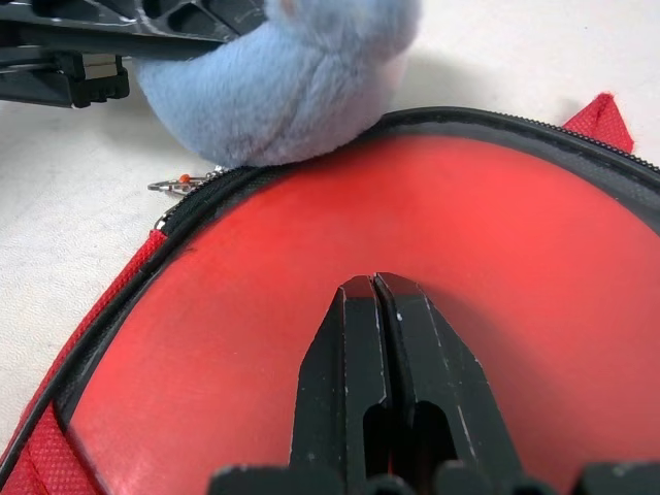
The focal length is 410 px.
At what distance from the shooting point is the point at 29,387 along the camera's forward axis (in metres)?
0.120

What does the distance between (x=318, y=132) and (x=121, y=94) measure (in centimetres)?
8.1

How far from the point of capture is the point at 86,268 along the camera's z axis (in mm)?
136

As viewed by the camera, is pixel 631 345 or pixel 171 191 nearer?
pixel 631 345

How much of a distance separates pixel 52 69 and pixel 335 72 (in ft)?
0.290

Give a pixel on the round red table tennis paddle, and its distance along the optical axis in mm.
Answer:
[411, 258], 108 mm

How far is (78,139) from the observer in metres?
0.165

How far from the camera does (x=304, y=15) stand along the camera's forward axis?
0.265ft

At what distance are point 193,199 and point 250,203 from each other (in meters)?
0.017

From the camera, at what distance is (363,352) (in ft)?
0.221

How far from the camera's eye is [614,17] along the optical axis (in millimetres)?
173

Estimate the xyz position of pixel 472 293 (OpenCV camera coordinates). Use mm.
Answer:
(37, 11, 101)

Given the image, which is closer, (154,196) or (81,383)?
(81,383)

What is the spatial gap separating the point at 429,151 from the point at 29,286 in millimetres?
138

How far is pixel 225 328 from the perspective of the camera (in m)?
0.105

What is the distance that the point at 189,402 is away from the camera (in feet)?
0.316

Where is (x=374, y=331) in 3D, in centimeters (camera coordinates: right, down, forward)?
(0.9, 1.5, 7.1)

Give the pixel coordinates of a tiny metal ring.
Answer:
[175,186]
